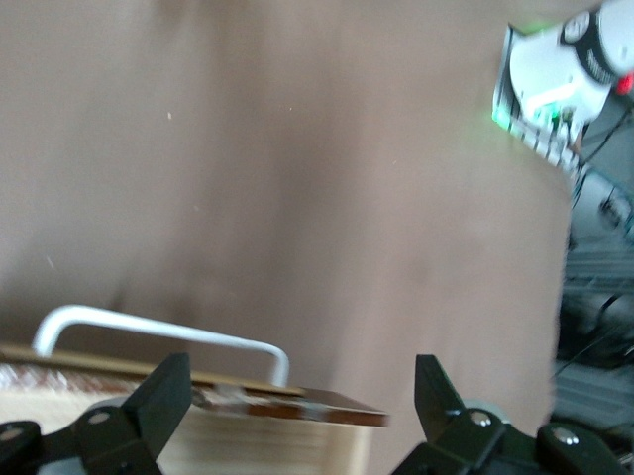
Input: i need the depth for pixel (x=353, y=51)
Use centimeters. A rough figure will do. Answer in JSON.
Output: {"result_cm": 54}
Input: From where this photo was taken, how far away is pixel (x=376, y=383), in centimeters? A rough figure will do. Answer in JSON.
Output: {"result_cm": 53}
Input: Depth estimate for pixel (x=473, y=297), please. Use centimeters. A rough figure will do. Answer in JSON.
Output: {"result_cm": 63}
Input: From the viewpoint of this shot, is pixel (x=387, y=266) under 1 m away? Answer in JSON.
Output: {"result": true}
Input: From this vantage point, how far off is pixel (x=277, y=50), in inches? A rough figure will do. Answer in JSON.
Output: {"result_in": 19}
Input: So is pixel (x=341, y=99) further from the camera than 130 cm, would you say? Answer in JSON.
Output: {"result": false}
